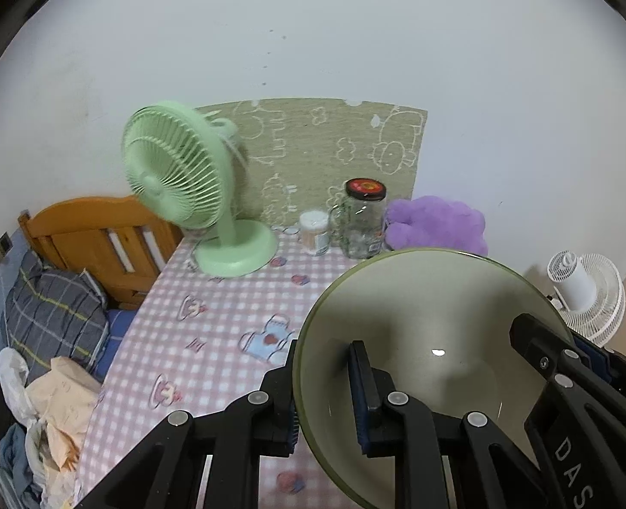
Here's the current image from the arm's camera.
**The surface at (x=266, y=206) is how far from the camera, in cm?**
57.6

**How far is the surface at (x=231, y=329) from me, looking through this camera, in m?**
0.379

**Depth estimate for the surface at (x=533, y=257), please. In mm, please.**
565

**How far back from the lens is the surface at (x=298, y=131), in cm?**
46.5

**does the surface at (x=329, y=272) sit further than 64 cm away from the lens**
No

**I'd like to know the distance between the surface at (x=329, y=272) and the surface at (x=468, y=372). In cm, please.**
35.6

